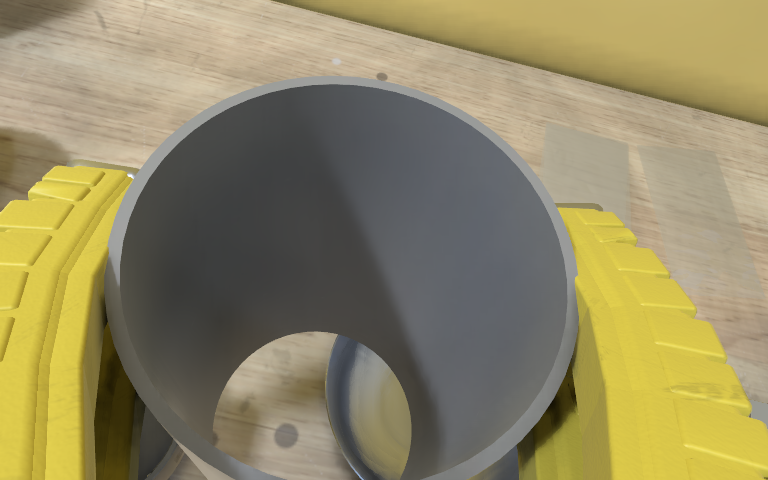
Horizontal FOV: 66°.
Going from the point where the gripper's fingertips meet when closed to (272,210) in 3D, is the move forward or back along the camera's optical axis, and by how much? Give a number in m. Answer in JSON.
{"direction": "forward", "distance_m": 0.023}

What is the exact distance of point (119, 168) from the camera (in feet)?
0.419

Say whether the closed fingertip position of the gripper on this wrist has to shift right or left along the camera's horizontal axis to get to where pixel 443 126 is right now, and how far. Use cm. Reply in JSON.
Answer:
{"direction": "right", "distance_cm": 2.4}

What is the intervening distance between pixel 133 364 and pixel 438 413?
0.442ft

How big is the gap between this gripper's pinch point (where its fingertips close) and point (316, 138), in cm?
3.3

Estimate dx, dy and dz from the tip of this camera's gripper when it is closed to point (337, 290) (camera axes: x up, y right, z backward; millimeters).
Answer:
(-13, -8, -83)

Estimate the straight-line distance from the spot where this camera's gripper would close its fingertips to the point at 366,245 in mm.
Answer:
49

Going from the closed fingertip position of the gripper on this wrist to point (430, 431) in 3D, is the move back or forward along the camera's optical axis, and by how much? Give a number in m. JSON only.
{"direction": "forward", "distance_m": 0.070}

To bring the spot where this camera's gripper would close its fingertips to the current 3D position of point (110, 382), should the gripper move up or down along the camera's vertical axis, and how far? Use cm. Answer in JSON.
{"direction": "down", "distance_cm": 2.1}

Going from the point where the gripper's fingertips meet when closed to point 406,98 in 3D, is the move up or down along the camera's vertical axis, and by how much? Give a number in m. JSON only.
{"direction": "up", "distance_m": 0.039}

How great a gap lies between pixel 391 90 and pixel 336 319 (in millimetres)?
142

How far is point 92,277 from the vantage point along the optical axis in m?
0.097

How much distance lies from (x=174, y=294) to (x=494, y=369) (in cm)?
8.4

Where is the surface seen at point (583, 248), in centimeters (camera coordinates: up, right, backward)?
(-0.2, 4.2, -12.5)

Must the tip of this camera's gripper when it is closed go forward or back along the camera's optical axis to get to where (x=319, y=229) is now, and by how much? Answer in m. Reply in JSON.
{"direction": "forward", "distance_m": 0.041}

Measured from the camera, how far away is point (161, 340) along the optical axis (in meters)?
0.139

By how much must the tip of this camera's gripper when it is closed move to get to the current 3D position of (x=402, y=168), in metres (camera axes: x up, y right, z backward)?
(0.026, 0.015, -0.009)

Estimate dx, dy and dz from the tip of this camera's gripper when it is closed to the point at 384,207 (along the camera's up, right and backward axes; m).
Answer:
(0.016, 0.011, -0.027)

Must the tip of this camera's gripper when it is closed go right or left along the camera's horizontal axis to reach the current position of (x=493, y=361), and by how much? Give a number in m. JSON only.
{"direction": "right", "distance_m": 0.039}

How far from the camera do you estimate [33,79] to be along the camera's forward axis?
1.429ft
